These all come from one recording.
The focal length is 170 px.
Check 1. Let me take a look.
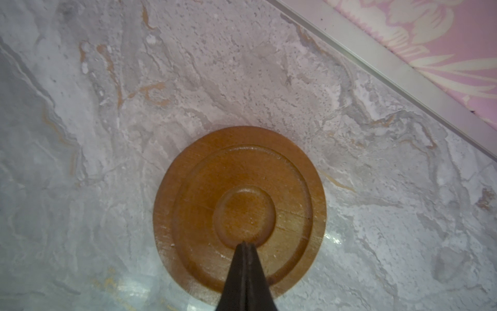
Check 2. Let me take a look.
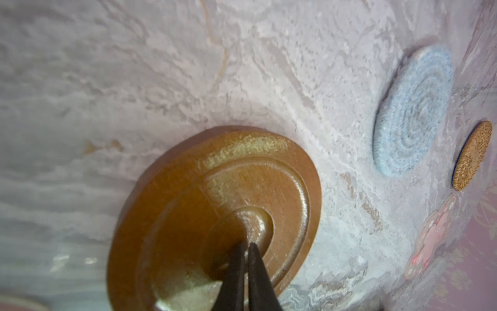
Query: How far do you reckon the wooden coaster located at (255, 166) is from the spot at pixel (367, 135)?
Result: 10.4 cm
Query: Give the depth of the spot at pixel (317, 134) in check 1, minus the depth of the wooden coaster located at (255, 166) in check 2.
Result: 4.8 cm
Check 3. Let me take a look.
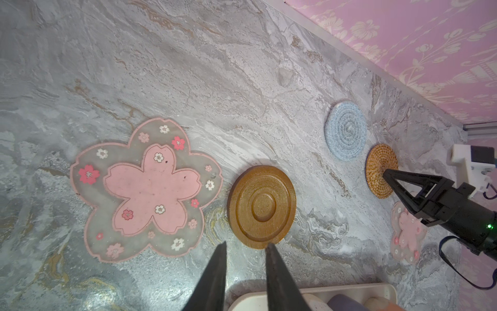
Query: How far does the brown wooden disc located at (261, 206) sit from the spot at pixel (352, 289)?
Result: 25.1 cm
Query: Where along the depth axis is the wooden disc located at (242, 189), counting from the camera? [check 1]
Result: 11.2 cm
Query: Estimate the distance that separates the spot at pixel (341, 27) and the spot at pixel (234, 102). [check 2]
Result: 7.3 cm
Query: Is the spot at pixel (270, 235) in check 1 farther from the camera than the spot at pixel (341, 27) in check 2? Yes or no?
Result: yes
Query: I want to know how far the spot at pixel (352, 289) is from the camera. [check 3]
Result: 32.5 cm
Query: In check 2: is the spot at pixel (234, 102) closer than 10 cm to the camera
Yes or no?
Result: yes
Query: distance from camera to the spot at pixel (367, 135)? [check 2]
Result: 13.2 cm
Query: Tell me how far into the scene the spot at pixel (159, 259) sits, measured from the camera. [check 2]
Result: 7.1 cm
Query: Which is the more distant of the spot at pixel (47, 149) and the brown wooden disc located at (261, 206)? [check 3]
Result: the brown wooden disc located at (261, 206)
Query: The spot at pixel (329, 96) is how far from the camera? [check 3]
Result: 32.0 cm
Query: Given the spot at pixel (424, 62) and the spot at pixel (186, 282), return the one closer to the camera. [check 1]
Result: the spot at pixel (186, 282)
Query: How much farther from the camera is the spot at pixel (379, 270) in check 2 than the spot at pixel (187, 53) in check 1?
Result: 11.6 cm
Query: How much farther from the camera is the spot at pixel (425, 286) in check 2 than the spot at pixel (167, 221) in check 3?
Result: 19.6 cm
